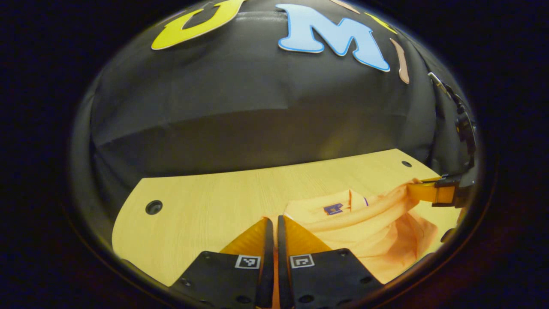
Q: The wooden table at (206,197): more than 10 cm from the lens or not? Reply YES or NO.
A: YES
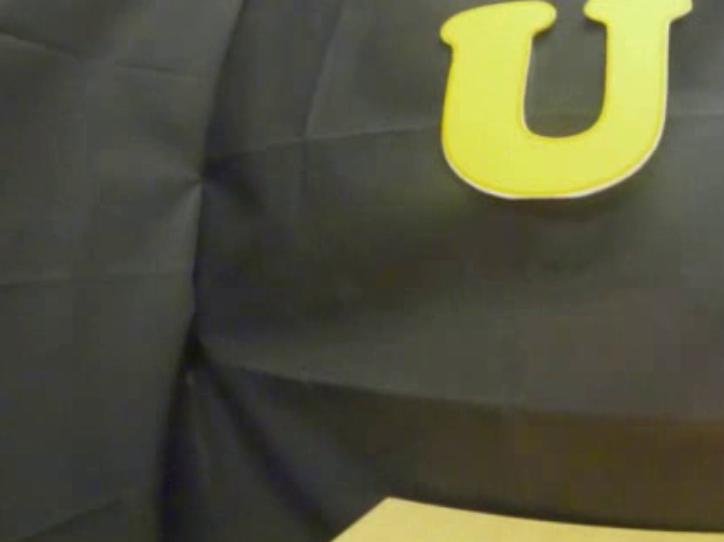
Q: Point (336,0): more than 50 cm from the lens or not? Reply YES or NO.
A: YES
